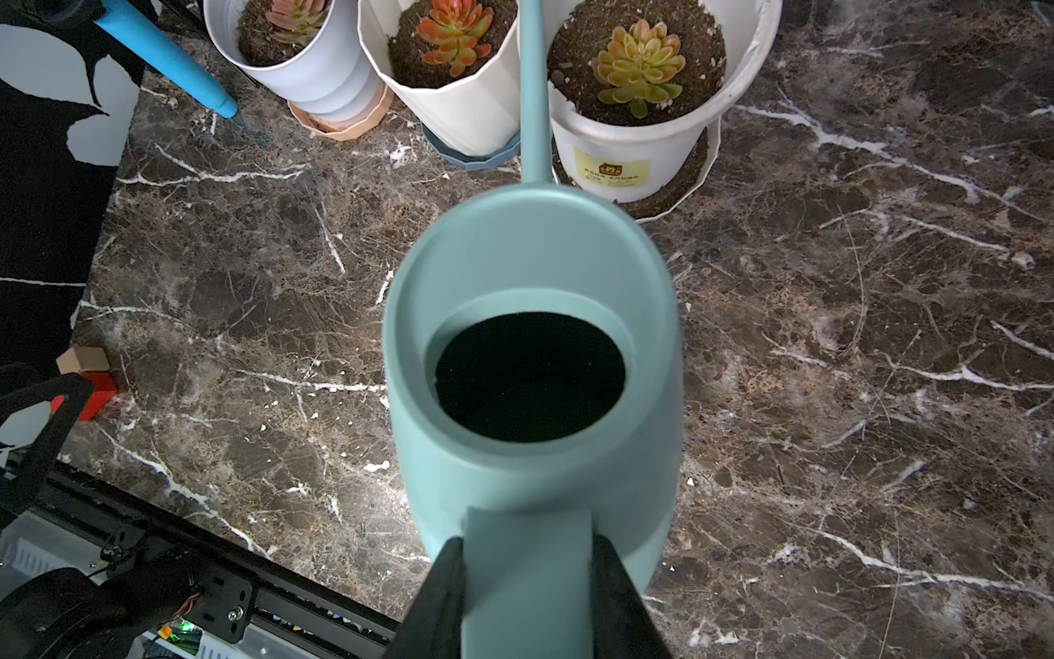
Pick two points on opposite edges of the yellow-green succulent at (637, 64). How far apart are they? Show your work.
Real size ≈ 5.9 cm
Opposite edges: (597, 76), (677, 54)
Size in pixels = √((677 − 597)² + (76 − 54)²) = 83 px
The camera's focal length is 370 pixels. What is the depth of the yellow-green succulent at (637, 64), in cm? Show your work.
Distance = focal length × real size / size in pixels = 370 × 5.9 / 83 = 26.3 cm
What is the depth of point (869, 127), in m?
0.346
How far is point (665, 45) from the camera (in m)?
0.270
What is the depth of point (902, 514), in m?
0.325
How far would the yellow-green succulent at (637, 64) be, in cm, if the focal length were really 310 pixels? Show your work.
Distance = focal length × real size / size in pixels = 310 × 5.9 / 83 = 22.0 cm
